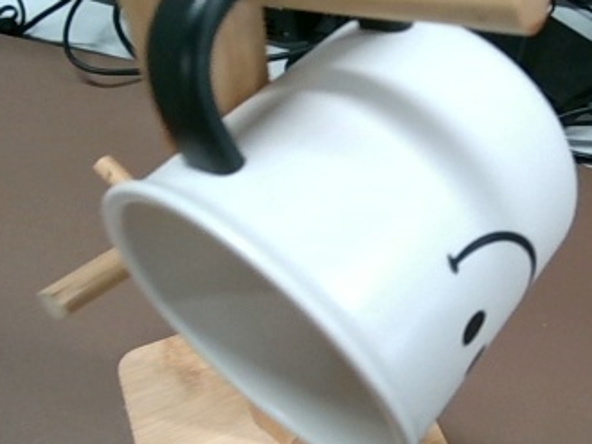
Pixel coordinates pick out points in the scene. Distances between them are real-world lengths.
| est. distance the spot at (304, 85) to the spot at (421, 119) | 2.9 centimeters. |
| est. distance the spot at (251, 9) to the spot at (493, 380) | 31.1 centimeters. |
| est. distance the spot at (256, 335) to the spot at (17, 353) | 29.6 centimeters. |
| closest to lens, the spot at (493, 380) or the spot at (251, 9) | The spot at (251, 9). |
